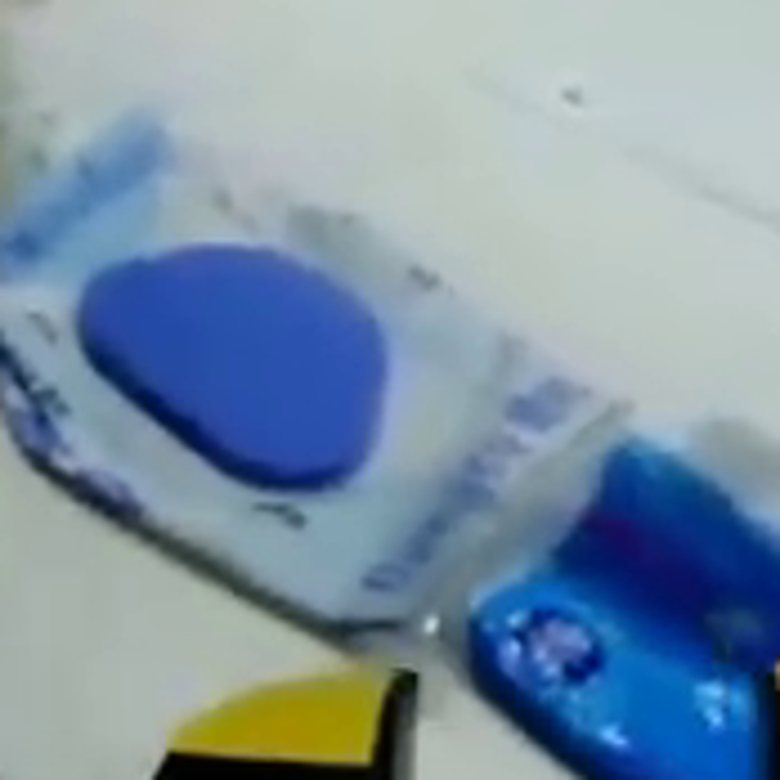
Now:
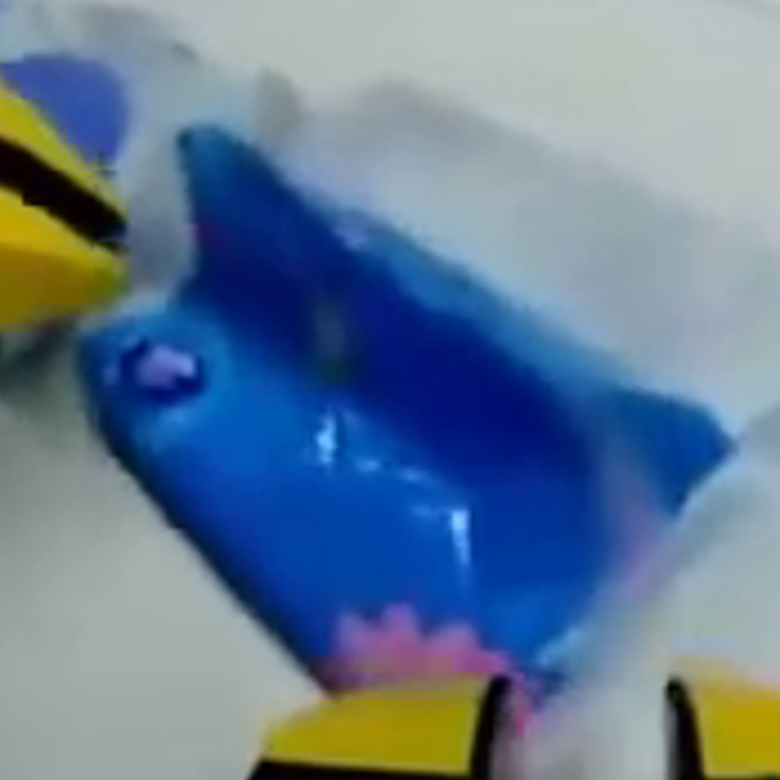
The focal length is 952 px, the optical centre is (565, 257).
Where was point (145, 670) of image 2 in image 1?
out of view
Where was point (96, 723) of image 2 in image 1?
out of view
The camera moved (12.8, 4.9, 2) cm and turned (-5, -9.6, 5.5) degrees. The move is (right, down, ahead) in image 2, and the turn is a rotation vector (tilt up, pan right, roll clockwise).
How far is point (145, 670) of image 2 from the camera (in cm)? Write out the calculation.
Match in image 1: out of view, so can't triangulate
Estimated depth ≈ 14.8 cm
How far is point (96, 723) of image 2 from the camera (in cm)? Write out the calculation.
Match in image 1: out of view, so can't triangulate
Estimated depth ≈ 13.9 cm
